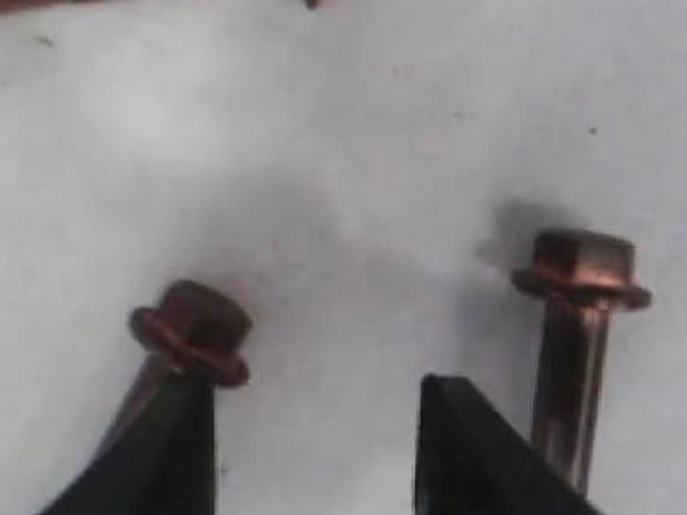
What depth does the camera see the spot at pixel 124,176 at?
Answer: Looks like 14.3 centimetres.
The spot at pixel 484,441: more than 20 centimetres from the lens or not? True or false?
Answer: False.
How far does the camera sit from the spot at pixel 624,258?
Answer: About 13.5 centimetres.
Tell me whether the spot at pixel 561,503 is closer to the camera than the spot at pixel 553,287. True or false?
Answer: True.
